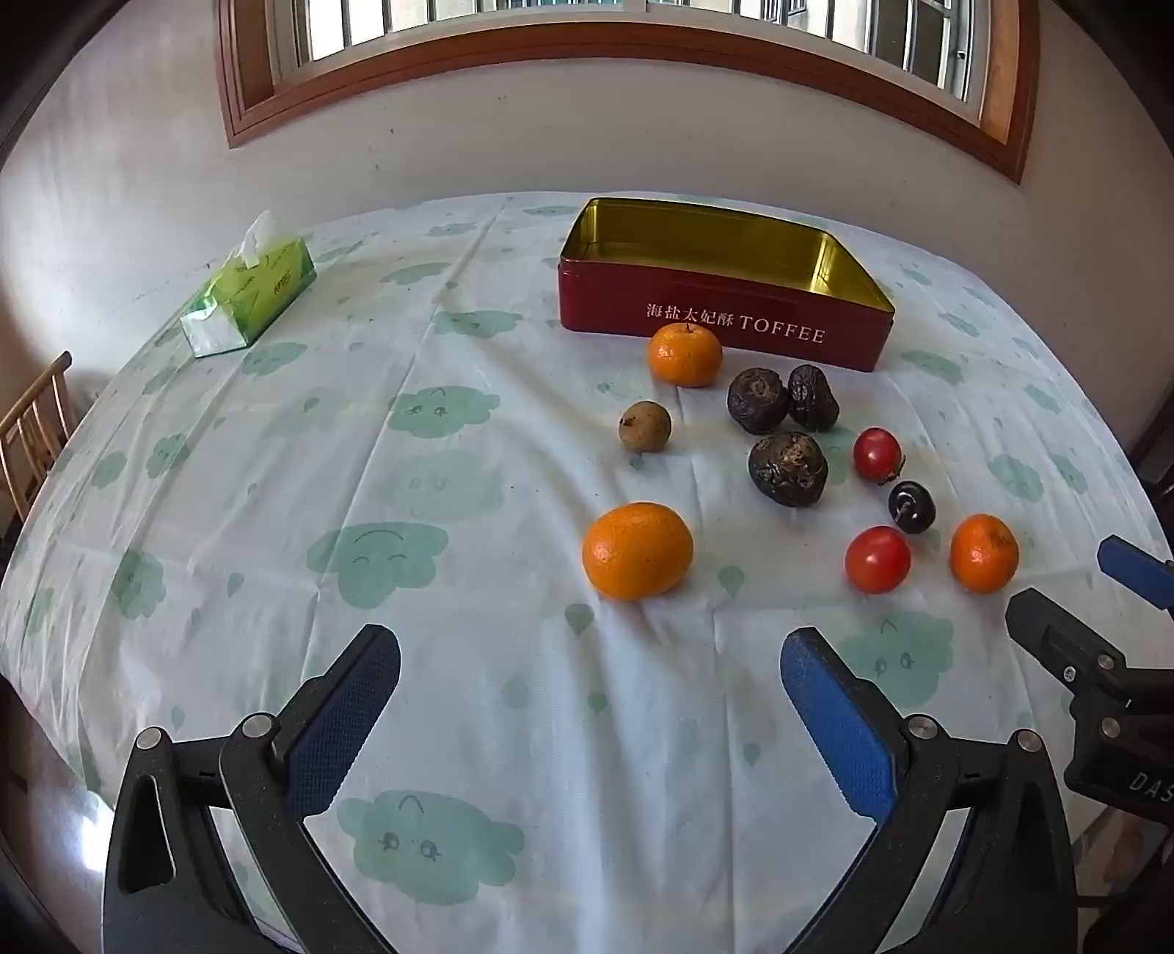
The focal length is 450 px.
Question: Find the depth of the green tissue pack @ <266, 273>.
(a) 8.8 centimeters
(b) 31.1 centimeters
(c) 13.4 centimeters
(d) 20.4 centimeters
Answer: b

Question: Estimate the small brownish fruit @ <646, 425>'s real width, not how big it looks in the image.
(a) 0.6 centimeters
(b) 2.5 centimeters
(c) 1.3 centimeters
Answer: b

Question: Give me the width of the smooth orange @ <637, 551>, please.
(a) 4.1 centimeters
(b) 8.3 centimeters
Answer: a

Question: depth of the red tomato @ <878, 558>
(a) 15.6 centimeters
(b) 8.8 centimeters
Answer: a

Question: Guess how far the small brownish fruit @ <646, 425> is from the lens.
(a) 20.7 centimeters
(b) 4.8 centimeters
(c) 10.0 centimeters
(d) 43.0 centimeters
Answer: a

